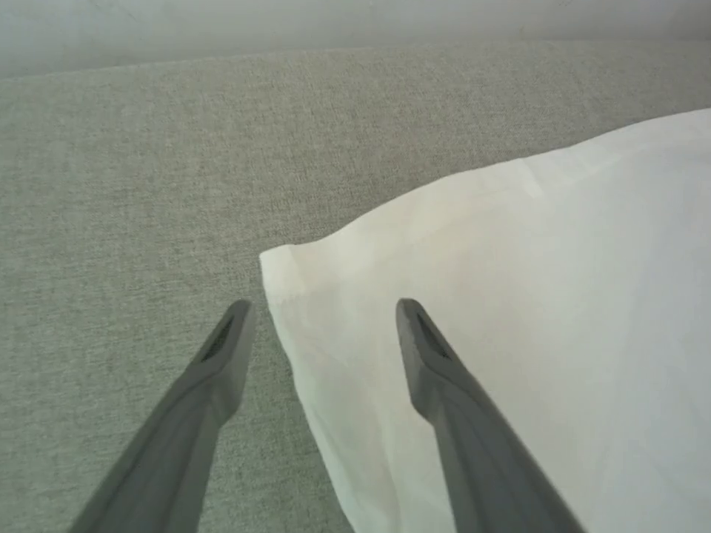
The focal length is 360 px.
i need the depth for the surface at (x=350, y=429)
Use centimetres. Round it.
About 13 cm
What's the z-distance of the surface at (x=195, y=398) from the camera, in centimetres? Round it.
About 7 cm
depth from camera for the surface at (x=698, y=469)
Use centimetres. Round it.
About 14 cm
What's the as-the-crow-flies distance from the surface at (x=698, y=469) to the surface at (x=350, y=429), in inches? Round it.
About 5 in
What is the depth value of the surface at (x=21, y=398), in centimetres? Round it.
About 12 cm
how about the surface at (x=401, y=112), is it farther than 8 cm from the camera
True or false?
True
